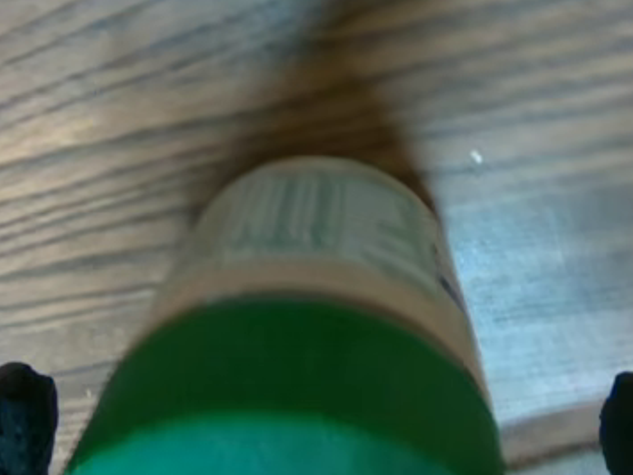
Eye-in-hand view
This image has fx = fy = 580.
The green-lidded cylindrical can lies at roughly 2.7 in from the camera.
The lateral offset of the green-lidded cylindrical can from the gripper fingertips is 0.1 in to the left.
